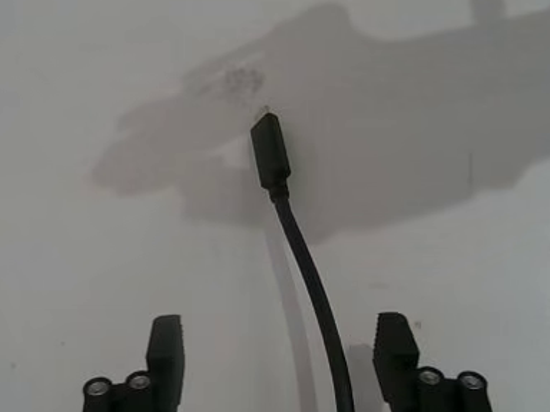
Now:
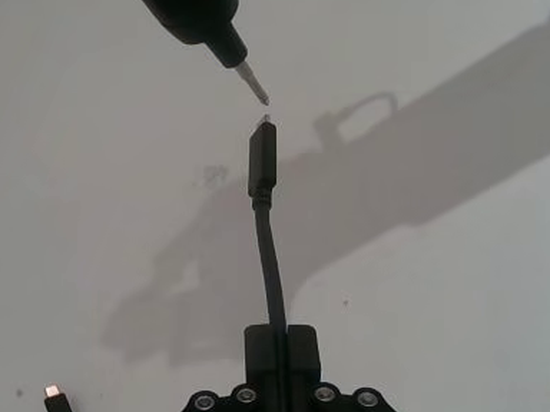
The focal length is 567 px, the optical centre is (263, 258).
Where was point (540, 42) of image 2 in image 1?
out of view
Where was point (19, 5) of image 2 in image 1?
out of view
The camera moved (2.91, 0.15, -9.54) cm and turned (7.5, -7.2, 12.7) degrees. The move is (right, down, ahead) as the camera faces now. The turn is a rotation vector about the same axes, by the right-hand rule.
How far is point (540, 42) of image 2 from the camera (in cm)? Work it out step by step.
Match in image 1: out of view, so can't triangulate
Depth by eye ≈ 28.4 cm
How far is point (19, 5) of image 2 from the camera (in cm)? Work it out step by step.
Match in image 1: out of view, so can't triangulate
Depth by eye ≈ 47.9 cm
